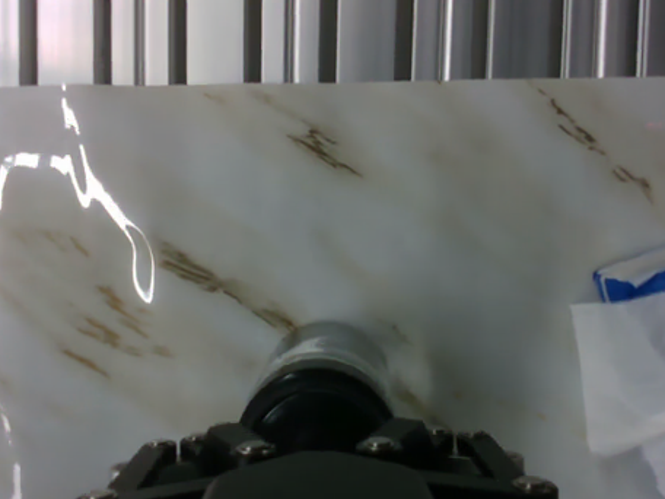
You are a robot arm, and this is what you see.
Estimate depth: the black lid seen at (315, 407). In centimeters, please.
24.2 cm
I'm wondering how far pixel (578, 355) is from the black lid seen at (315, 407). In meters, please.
0.176 m
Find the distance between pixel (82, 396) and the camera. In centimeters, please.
35.9 cm
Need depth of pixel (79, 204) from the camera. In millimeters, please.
353 mm
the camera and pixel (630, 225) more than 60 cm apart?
No
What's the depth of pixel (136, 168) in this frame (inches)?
13.8 in
